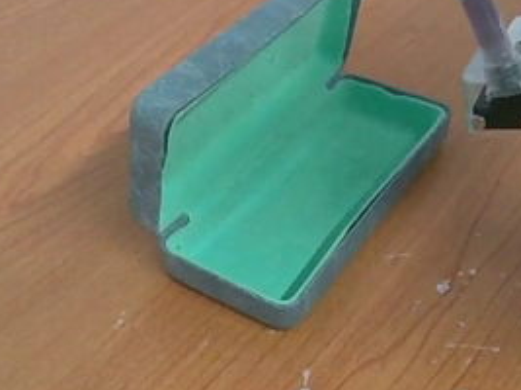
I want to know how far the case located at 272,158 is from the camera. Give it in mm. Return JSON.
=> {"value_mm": 366}
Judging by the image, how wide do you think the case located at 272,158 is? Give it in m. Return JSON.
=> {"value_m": 0.102}
